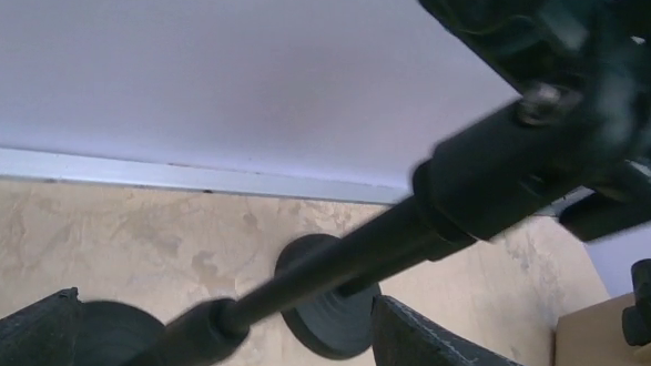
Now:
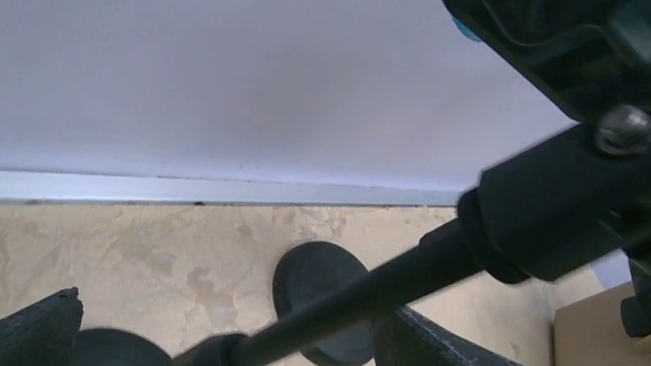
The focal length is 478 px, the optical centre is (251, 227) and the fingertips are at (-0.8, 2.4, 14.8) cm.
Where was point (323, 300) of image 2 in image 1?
[300, 264]
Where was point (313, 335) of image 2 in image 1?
[292, 294]
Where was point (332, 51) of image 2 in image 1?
[338, 49]
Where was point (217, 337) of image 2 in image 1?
[207, 302]
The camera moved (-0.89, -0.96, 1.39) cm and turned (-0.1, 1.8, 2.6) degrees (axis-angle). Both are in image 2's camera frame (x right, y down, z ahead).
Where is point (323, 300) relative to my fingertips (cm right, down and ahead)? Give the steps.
In image 1: (300, 264)
Lens distortion: small
With the camera's turn undone = (300, 264) rotated by (0.1, -1.8, -2.6) degrees = (286, 261)
Disparity in y = 261 − 300 = -39 px
Pixels from centre = 261 − 227 = 34 px
Depth = (focal length × move down − pixels from centre × move ahead) ÷ disparity = (478 × (-0.96) − 34 × 1.39) ÷ (-39) = (-458.88 − 47.26) ÷ (-39) = -506.14 ÷ (-39) = 13.0 cm
Right of the camera = (x − centre x) × depth ÷ focal length = (323 − 251) × 13.0 ÷ 478 = 2.0 cm
Down from the camera = (y − centre y) × depth ÷ focal length = (300 − 227) × 13.0 ÷ 478 = 2.0 cm
From the fingertips = (right, down, depth) − fingertips = (2.0, 2.0, 13.0) − (-0.8, 2.4, 14.8) = (2.8, -0.4, -1.8) cm
Would closing now pinch that exact spot? maybe
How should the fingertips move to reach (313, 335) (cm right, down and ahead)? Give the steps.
In image 1: (292, 294)
Lens distortion: small
With the camera's turn undone = (292, 294) rotated by (0.1, -1.8, -2.6) degrees = (280, 291)
Disparity in y = 291 − 335 = -44 px
Pixels from centre = 291 − 227 = 64 px
Depth = (focal length × move down − pixels from centre × move ahead) ÷ disparity = (478 × (-0.96) − 64 × 1.39) ÷ (-44) = (-458.88 − 88.96) ÷ (-44) = -547.84 ÷ (-44) = 12.5 cm
Right of the camera = (x − centre x) × depth ÷ focal length = (313 − 251) × 12.5 ÷ 478 = 1.6 cm
Down from the camera = (y − centre y) × depth ÷ focal length = (335 − 227) × 12.5 ÷ 478 = 2.8 cm
From the fingertips = (right, down, depth) − fingertips = (1.6, 2.8, 12.5) − (-0.8, 2.4, 14.8) = (2.4, 0.4, -2.3) cm
Would closing now pinch that exact spot? maybe
